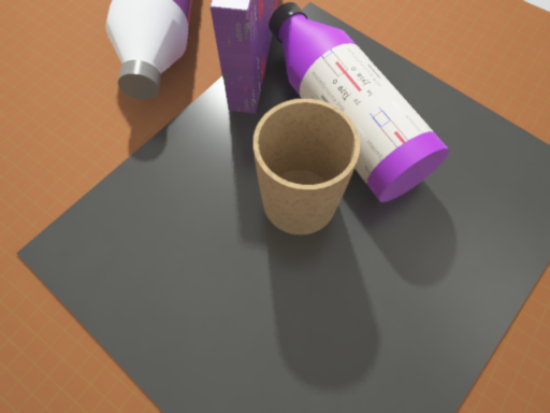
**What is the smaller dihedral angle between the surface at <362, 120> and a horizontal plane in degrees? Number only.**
37

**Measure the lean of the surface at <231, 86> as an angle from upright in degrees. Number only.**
0

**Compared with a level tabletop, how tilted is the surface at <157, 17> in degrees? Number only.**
43

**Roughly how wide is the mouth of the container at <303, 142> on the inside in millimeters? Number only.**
55

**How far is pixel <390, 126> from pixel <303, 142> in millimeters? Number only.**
58

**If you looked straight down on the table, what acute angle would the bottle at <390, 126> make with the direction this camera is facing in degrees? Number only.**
30

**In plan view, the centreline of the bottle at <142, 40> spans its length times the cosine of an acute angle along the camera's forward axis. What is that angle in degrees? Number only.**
1

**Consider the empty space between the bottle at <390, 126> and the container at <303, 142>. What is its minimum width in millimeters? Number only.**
12

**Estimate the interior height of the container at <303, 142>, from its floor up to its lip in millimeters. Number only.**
77

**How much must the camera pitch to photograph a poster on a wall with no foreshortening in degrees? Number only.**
66

